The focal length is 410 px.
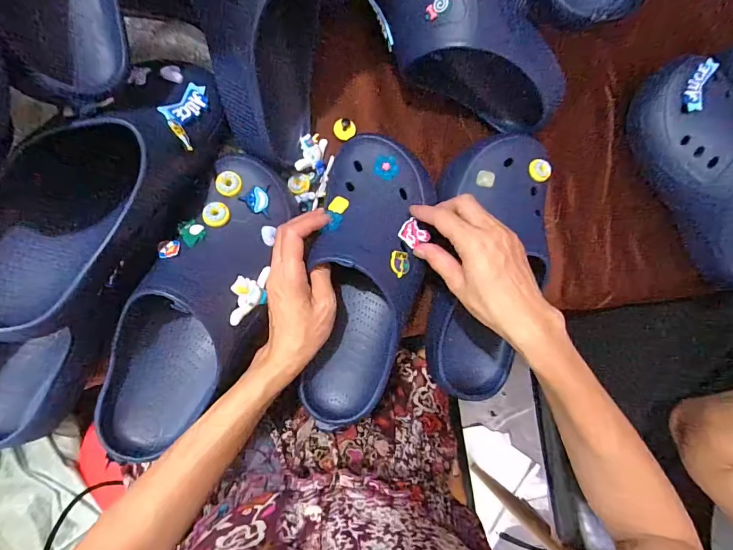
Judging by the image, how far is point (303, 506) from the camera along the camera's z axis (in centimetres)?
29.5

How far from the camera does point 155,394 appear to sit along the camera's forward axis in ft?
1.30

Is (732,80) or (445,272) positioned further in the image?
(732,80)

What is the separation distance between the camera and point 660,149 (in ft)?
1.64

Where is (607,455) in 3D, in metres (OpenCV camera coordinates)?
(0.195, 0.146, 0.328)

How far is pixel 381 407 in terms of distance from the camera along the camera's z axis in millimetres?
481

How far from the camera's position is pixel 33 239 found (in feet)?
1.02

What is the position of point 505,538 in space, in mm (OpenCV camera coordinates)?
(393, 746, 1147)

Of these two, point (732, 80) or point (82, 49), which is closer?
point (82, 49)

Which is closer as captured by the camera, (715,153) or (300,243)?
(300,243)

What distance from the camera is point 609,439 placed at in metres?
0.33

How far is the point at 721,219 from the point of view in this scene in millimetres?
494

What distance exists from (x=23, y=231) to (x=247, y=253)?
0.17 m

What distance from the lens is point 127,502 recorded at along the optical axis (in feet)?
1.04

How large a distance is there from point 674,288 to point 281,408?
0.52 meters

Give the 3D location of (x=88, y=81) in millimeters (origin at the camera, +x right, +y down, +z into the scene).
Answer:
(-203, -142, 296)

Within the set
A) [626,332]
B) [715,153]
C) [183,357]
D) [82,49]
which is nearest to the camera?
[82,49]

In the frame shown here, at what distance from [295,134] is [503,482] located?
44.20 inches

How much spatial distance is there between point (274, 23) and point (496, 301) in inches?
13.70

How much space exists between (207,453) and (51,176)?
9.84 inches

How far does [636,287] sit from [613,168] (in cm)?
15.6

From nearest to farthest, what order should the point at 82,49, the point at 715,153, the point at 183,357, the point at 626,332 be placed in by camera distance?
the point at 82,49
the point at 183,357
the point at 715,153
the point at 626,332

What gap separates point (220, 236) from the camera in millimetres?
373
